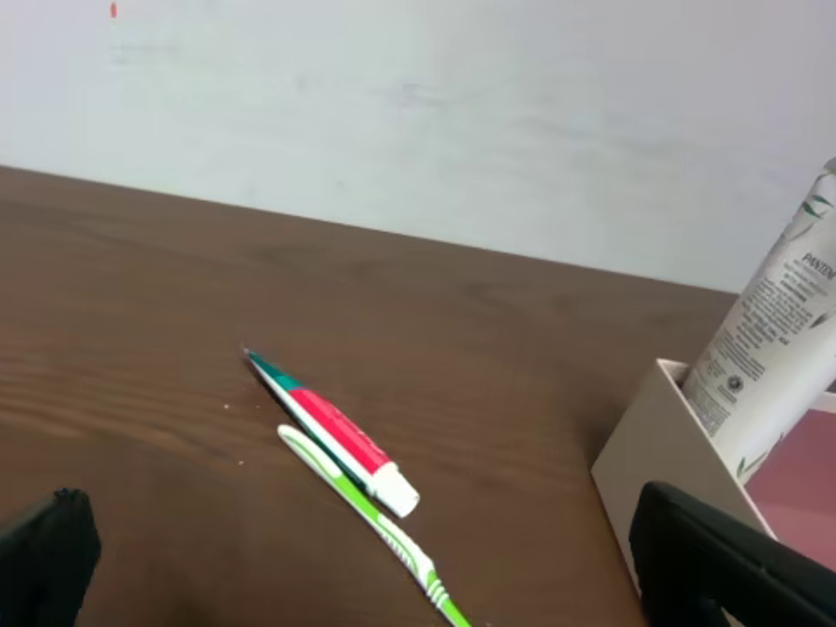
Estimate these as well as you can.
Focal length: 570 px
The tube at (821, 298) stays put; if you carried the green toothbrush at (418, 563) there, would you move it right or left across the image?
right
To get to the tube at (821, 298), must the toothpaste at (359, 458) move right or left in the picture?
right
Answer up or down. In the frame, which way is the green toothbrush at (418, 563) from the tube at (821, 298)?
down
The green toothbrush at (418, 563) stays where it is. Does the toothpaste at (359, 458) need to move up or down in the image to get there?
down
